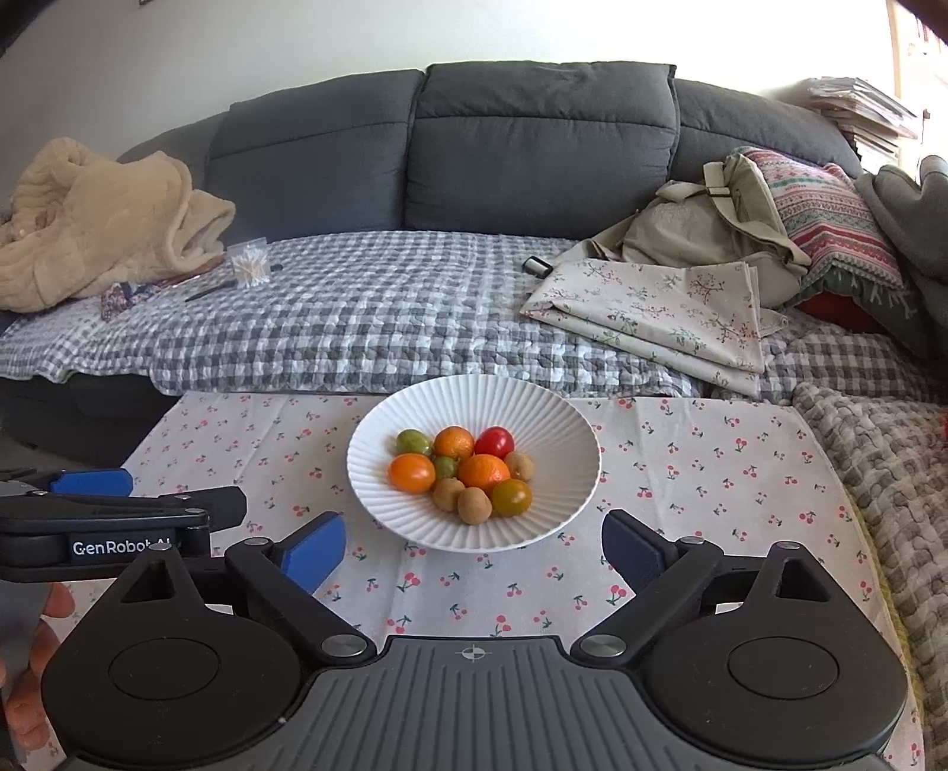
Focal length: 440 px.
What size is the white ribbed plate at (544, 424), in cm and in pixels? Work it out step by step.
True size ~ 21.0 cm
Opposite edges: (347, 463), (600, 463)
Size in pixels = 600 - 347 = 253 px
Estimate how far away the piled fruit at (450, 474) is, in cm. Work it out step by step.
True size ~ 12.1 cm
Opposite edges: (387, 474), (532, 476)
Size in pixels = sqrt((532 - 387)**2 + (476 - 474)**2) = 145 px
Distance from the camera = focal length * true size / size in pixels = 440 * 12.1 / 145 = 36.7 cm
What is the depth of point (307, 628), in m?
0.060
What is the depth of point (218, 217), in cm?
87.3
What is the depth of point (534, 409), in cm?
42.9
